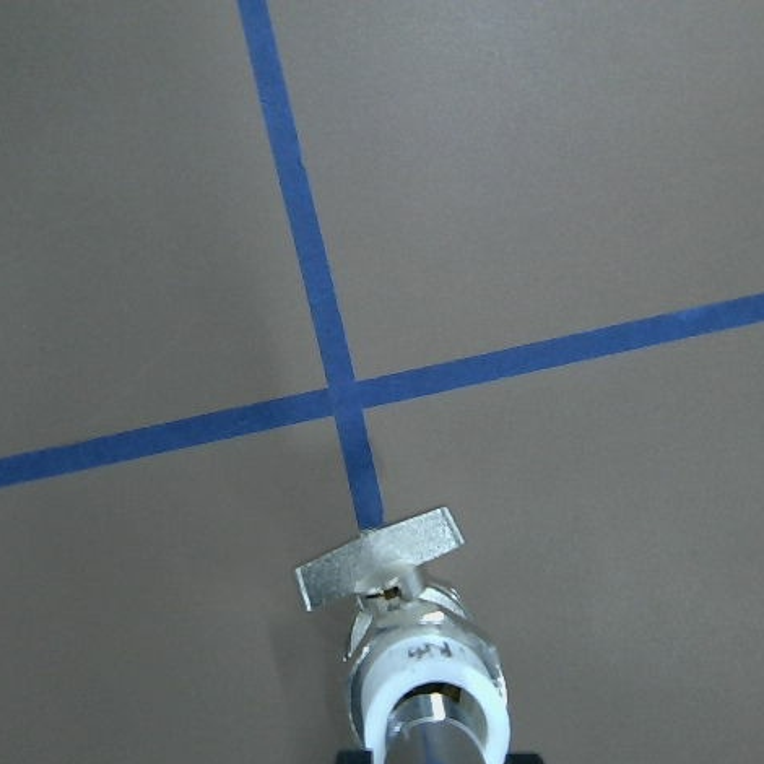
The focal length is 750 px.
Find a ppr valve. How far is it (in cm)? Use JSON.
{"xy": [426, 675], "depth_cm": 17.4}
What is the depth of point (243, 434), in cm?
26.3
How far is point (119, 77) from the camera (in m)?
0.261
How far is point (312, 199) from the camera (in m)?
0.263
